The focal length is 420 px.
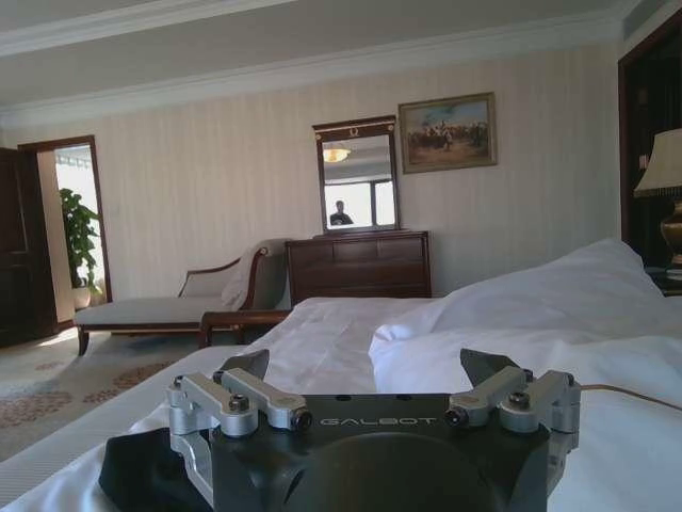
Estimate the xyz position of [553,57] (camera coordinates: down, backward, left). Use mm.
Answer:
(-1651, -3358, -1701)

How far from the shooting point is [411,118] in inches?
142.04

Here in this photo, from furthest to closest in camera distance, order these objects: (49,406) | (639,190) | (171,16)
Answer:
(171,16)
(49,406)
(639,190)

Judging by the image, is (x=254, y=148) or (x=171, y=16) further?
(x=254, y=148)

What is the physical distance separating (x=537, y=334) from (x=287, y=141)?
370.4 centimetres

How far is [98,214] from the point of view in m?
4.315

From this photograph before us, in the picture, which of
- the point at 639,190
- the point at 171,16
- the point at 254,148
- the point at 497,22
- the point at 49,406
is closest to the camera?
the point at 639,190

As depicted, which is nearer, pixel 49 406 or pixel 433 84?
pixel 49 406

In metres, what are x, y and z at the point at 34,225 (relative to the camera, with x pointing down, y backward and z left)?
(-0.384, -4.405, 3.258)

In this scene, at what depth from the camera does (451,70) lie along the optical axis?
11.554 ft

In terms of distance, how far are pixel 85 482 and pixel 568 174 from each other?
3.733 meters

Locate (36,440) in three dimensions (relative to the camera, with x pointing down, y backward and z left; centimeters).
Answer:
(89.0, -208.4, 152.9)

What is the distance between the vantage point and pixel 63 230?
4.813 metres

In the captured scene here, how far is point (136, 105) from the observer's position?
4.097m

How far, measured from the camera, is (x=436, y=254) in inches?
144.85

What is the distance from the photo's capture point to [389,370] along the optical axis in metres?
0.533

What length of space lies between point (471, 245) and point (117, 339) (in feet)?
11.380

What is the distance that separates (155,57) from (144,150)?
100.8cm

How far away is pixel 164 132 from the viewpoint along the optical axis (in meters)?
4.067

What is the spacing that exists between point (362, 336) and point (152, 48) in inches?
125.73

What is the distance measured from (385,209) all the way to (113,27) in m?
2.464

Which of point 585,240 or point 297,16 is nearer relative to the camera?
point 297,16

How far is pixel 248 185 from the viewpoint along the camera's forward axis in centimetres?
395.7
